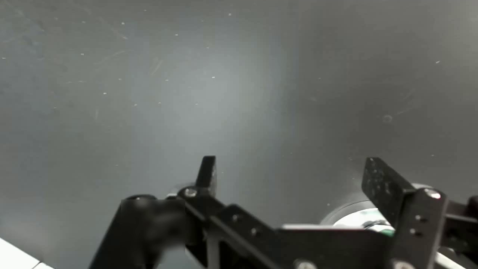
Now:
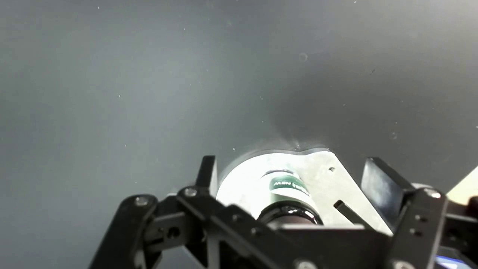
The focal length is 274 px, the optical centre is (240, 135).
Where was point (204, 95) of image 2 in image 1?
[296, 162]
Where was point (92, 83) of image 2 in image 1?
[198, 164]
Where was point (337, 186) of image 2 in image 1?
hidden
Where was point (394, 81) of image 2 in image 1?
out of view
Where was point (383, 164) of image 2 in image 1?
on the gripper
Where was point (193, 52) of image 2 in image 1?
[282, 128]
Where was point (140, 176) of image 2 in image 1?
hidden
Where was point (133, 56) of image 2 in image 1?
[230, 138]
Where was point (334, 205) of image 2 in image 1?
hidden
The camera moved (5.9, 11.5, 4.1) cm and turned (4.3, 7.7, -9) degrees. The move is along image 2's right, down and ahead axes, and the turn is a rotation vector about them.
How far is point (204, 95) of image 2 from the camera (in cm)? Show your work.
Match in image 1: (296, 162)
Lens distortion: small
Corrected for the turn = (296, 162) rotated by (-4.3, -7.7, 9) degrees = (253, 188)
Shift in y = 188 - 95 = 93 px
Pixels from centre = 188 - 135 = 53 px
Depth = (focal length · move down - pixels from centre · move ahead) / shift = (274 · 11.5 - 53 · 4.1) / 93 = (3151 - 217.3) / 93 = 2933.7 / 93 = 31.5 cm
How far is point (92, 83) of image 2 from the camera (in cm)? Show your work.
Match in image 1: (198, 164)
Lens distortion: small
Corrected for the turn = (198, 164) rotated by (-4.3, -7.7, 9) degrees = (153, 176)
Shift in y = 176 - 83 = 93 px
Pixels from centre = 176 - 135 = 41 px
Depth = (focal length · move down - pixels from centre · move ahead) / shift = (274 · 11.5 - 41 · 4.1) / 93 = (3151 - 168.1) / 93 = 2982.9 / 93 = 32.1 cm
